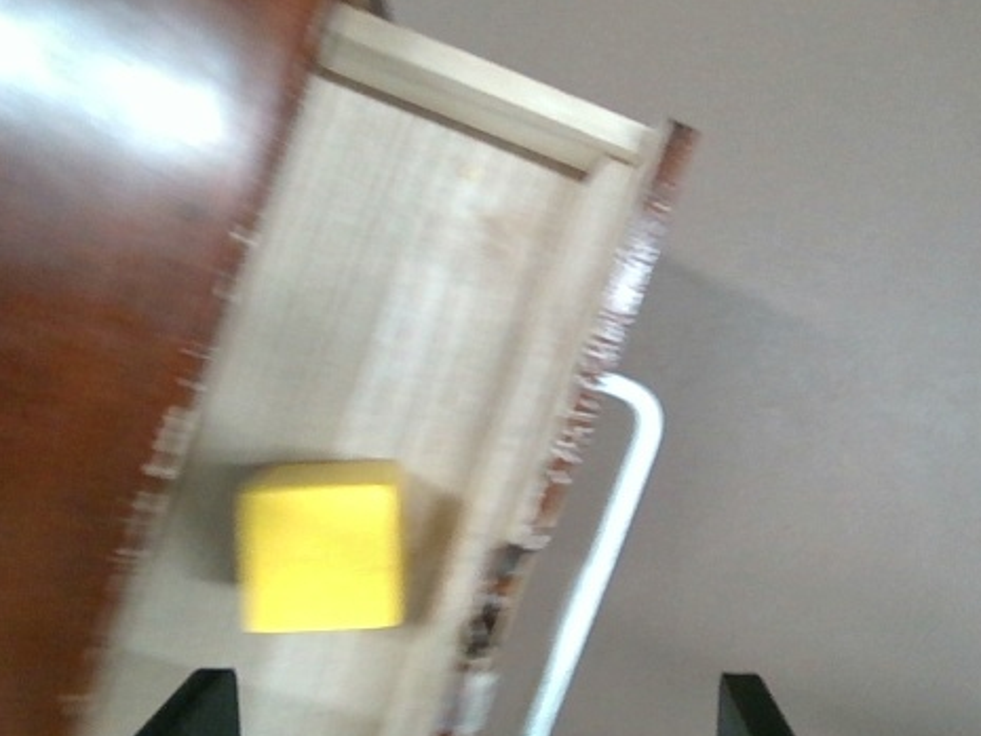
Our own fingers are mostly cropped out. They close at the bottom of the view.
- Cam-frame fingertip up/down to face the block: up
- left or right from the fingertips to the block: left
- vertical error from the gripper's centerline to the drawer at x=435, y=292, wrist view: up 9 centimeters
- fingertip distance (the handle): 30 centimeters
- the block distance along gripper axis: 11 centimeters
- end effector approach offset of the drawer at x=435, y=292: 14 centimeters
